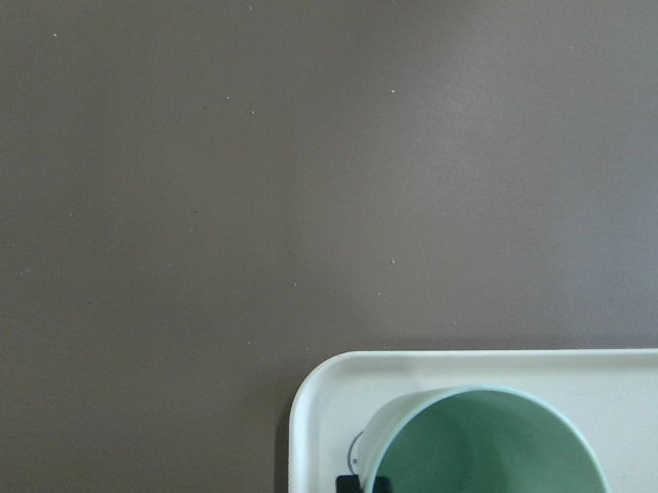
Estimate the true distance between pixel x=312, y=272 and pixel x=285, y=45.
Answer: 14.5 centimeters
If I'm looking through this camera, how far away is pixel x=312, y=272?
Answer: 26.4 centimeters
Of pixel x=200, y=428 and pixel x=285, y=45, which lies nearer to the camera?
Answer: pixel x=200, y=428
Is pixel x=302, y=238 less than 20 centimeters away from where the picture was taken? Write 1 for yes and 0 for no.
Answer: 0
How far does pixel x=198, y=388 lie from the point of view of this shot?
Answer: 24.3 centimeters
distance pixel x=302, y=238 and pixel x=200, y=428
Answer: 11.2 centimeters
how far apart pixel x=198, y=475 and pixel x=608, y=220
Answer: 27.2 centimeters
Can you tell me whether pixel x=608, y=220 or pixel x=198, y=475 is closer to the camera?
Answer: pixel x=198, y=475
